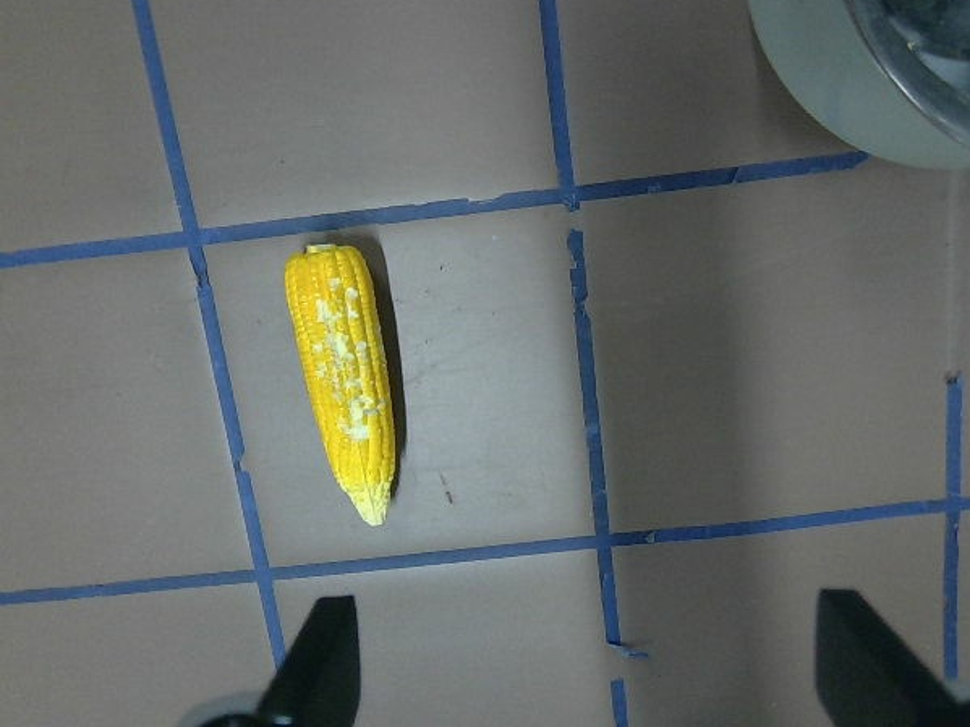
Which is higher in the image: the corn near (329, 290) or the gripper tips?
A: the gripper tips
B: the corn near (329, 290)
B

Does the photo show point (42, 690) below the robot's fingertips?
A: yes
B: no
A

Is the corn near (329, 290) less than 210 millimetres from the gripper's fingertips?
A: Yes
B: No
B

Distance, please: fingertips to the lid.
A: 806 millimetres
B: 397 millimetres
B

